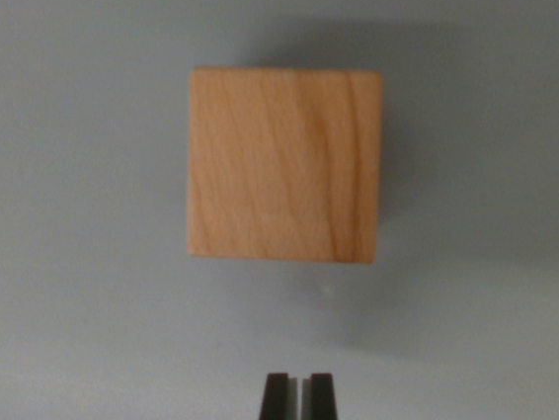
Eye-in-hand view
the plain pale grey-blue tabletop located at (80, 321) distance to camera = 0.18 metres
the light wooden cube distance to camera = 0.14 metres
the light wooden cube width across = 0.04 metres
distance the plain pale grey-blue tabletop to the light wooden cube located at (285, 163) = 0.09 metres
